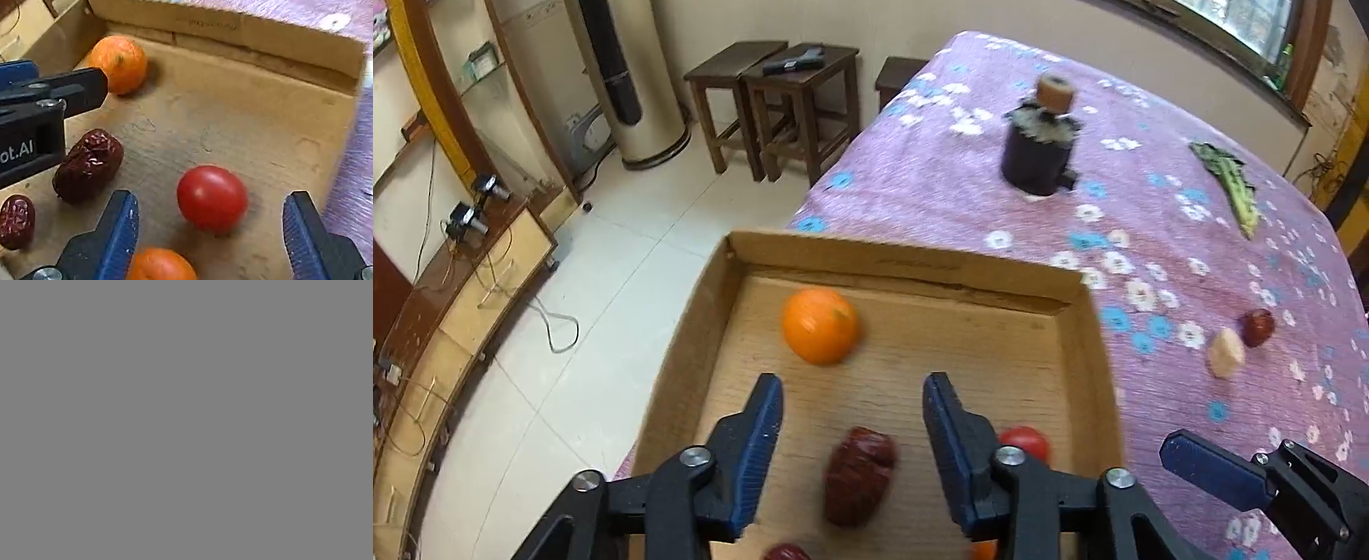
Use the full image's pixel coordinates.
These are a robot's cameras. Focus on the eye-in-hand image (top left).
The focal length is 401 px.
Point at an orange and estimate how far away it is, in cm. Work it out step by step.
Pixel: (120, 65)
Endpoints: (99, 39), (141, 87)
Size in pixels = √((141 − 99)² + (87 − 39)²) = 64 px
Actual size ≈ 4.1 cm
Distance from the camera = focal length × actual size ÷ size in pixels = 401 × 4.1 ÷ 64 = 25.7 cm
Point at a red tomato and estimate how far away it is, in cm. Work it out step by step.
Pixel: (212, 198)
Endpoints: (177, 184), (245, 213)
Size in pixels = √((245 − 177)² + (213 − 184)²) = 74 px
Actual size ≈ 3.3 cm
Distance from the camera = focal length × actual size ÷ size in pixels = 401 × 3.3 ÷ 74 = 17.9 cm
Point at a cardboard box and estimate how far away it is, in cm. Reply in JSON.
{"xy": [250, 31], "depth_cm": 22.7}
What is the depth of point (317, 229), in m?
0.097
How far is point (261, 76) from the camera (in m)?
0.239
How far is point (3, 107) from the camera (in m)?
0.106
